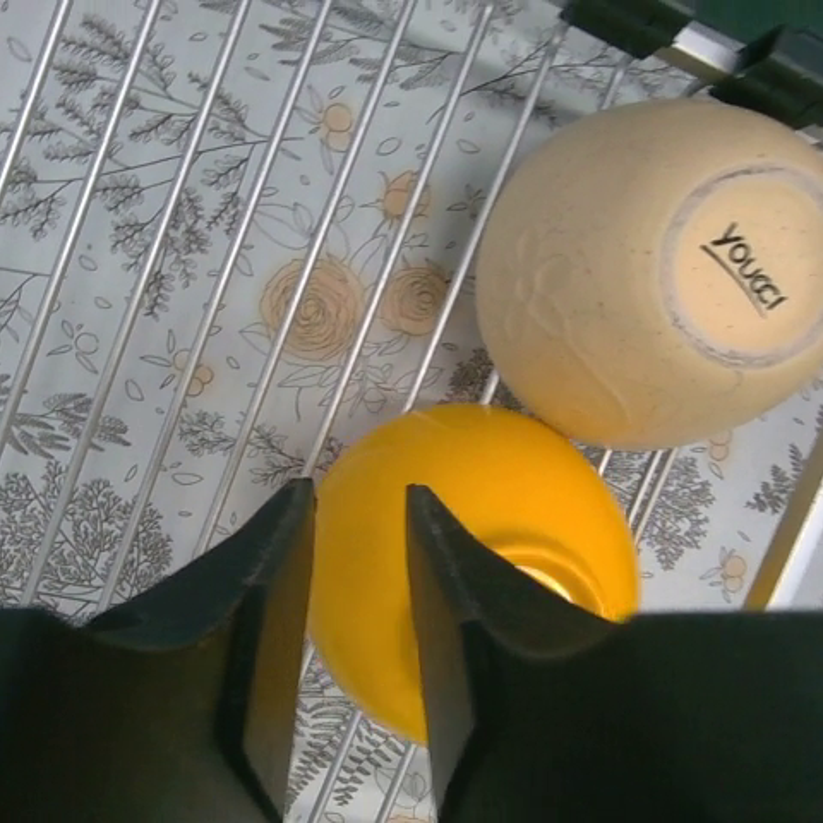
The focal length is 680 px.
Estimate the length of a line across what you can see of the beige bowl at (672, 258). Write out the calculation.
Physical size ≈ 9.2 cm
Edge pixels: (622, 106), (715, 431)
Apparent size = √((715 − 622)² + (431 − 106)²) = 338 px
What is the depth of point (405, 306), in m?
0.261
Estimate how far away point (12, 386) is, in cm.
22.3
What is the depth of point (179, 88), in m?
0.242
